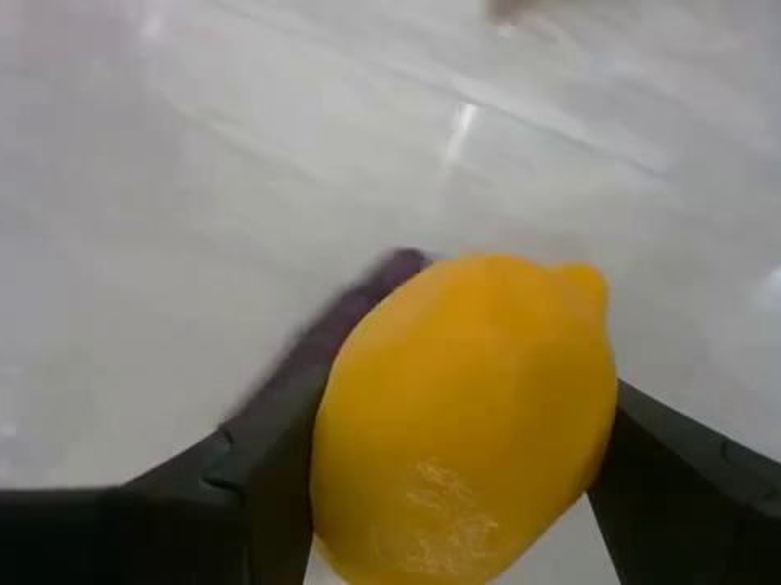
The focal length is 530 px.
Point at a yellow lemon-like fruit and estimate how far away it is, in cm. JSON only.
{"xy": [469, 403], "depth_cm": 7.3}
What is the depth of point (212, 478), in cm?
6.1
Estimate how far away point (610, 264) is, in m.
0.168
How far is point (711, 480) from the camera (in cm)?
6.4
